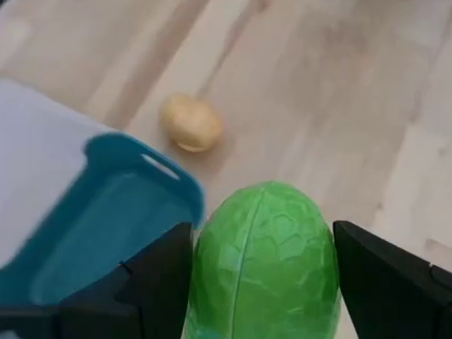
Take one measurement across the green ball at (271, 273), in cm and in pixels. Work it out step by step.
Real span ≈ 3.9 cm
Edges: (192, 273), (337, 273)
Span in the image = 337 - 192 = 145 px
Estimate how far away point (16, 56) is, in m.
0.321
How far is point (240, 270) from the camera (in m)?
0.080
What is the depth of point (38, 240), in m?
0.247
